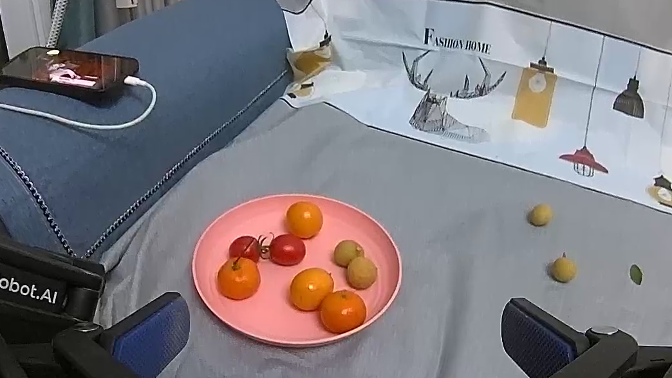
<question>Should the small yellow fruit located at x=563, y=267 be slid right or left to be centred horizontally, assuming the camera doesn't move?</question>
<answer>Left</answer>
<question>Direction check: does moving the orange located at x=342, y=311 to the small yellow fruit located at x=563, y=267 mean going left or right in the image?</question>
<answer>Right</answer>
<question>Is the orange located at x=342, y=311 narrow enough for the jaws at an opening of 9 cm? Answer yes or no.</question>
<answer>Yes</answer>
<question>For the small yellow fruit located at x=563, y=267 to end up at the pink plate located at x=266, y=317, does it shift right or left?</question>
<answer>Left</answer>
